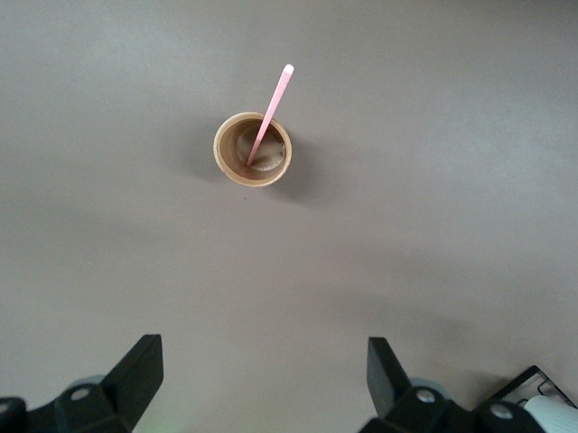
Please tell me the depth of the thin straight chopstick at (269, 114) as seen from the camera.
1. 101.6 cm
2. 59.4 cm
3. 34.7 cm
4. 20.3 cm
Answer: 3.
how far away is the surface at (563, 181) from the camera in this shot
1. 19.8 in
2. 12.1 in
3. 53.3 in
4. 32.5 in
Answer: 1.
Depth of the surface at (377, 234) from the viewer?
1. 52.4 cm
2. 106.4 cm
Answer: 1.
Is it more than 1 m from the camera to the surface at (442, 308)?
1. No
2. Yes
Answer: 1.
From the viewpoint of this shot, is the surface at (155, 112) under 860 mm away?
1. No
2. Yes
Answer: 2.
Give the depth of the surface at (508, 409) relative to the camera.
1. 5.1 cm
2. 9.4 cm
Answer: 2.
